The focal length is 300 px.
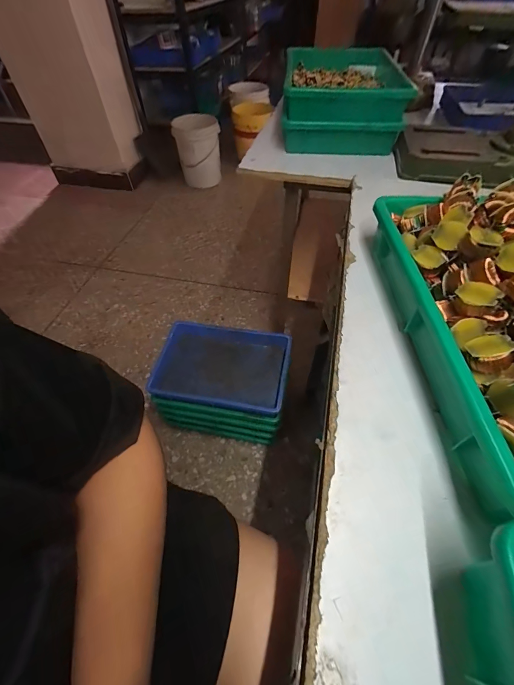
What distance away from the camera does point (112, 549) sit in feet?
0.663

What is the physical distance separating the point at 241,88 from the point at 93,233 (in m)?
1.630

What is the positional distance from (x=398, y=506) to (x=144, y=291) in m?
1.394

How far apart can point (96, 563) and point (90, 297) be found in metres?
1.463

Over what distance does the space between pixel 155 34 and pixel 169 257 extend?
133.7 centimetres

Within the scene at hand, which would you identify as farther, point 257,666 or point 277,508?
point 277,508

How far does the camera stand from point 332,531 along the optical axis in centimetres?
21.6

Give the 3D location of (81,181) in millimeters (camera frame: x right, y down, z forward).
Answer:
(-1184, -1092, 2031)

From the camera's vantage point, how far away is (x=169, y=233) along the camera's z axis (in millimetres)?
1728

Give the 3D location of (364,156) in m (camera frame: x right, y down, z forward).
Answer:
(0.232, -0.401, 0.649)

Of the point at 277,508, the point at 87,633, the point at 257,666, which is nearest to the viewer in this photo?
the point at 87,633

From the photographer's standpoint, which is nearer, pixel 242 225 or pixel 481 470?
pixel 481 470

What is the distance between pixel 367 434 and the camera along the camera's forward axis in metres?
0.263

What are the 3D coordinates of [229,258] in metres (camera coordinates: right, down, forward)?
(-0.146, -0.443, 1.586)

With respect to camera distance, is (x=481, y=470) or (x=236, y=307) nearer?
(x=481, y=470)

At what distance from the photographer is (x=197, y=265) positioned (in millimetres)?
1552

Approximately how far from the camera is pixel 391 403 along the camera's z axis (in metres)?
0.284

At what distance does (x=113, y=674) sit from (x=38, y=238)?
2.186 metres

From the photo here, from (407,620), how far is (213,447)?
83.6cm

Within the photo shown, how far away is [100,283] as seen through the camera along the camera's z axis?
1.467 meters

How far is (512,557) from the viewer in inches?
5.80

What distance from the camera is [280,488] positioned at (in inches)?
35.83

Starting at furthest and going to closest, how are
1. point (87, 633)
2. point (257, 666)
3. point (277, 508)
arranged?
point (277, 508) > point (257, 666) > point (87, 633)
